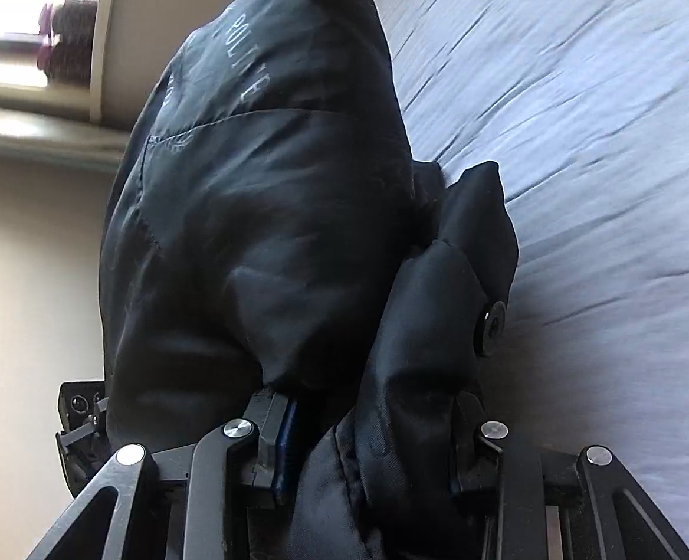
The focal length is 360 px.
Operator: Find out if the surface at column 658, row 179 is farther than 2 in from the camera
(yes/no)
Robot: Yes.
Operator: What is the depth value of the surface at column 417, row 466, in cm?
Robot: Approx. 7.2 cm.
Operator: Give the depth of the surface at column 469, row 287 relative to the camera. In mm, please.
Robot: Approx. 88 mm.
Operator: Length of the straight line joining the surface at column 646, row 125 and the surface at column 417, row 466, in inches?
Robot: Approx. 6.4 in.
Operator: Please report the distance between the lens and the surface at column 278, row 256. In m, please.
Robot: Approx. 0.093 m.
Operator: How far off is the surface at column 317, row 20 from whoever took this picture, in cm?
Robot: Approx. 9.9 cm.
